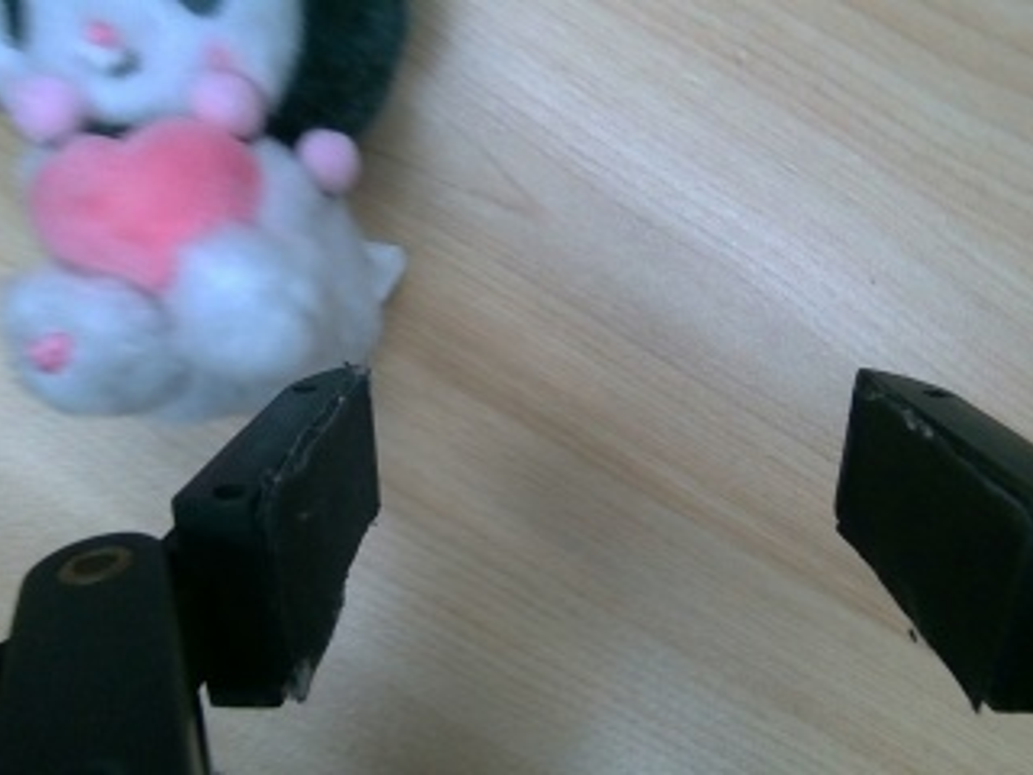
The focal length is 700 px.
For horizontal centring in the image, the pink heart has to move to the right.
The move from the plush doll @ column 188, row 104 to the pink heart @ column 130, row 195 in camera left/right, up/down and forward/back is 0.4 centimeters to the left, 1.5 centimeters down and 0.7 centimeters back.
